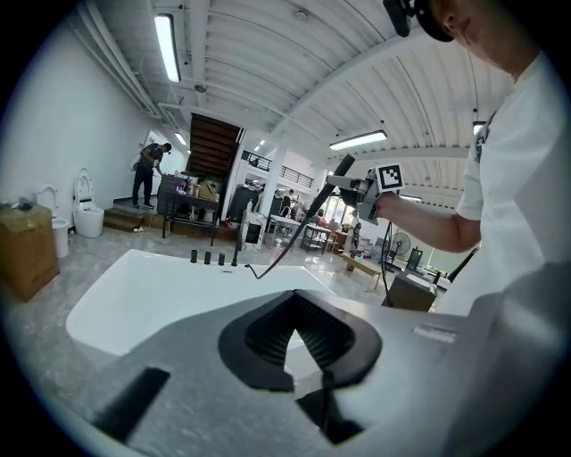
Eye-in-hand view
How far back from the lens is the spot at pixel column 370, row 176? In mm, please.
~287 mm.
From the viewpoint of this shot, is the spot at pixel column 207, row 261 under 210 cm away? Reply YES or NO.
YES.
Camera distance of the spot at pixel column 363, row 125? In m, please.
~1.894 m.
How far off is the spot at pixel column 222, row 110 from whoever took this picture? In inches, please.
~87.4 in.
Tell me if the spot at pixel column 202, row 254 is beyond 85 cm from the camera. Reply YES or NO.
YES.
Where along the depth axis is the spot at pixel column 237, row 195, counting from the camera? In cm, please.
~313.5 cm.
